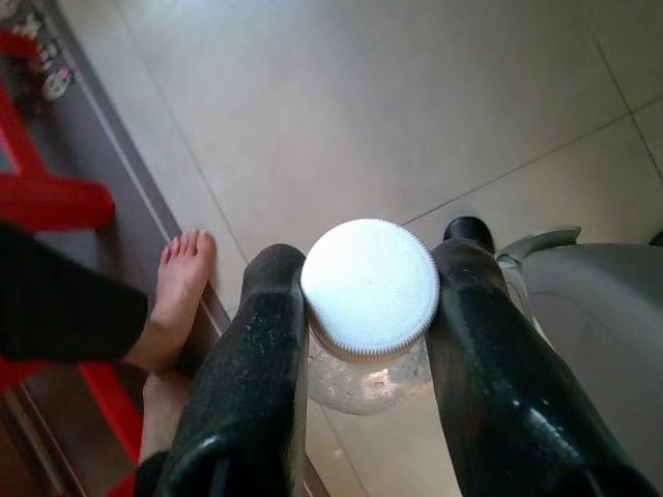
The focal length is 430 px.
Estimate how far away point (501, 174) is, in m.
0.604
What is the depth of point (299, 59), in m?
0.653
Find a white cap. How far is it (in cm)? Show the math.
Pixel: (369, 274)
Endpoints: (353, 220), (391, 358)
Apparent span = √((391 − 353)² + (358 − 220)²) = 143 px
Physical span ≈ 2.9 cm
Depth = focal length × physical span ÷ apparent span = 430 × 2.9 ÷ 143 = 8.7 cm
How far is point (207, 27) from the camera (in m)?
0.678
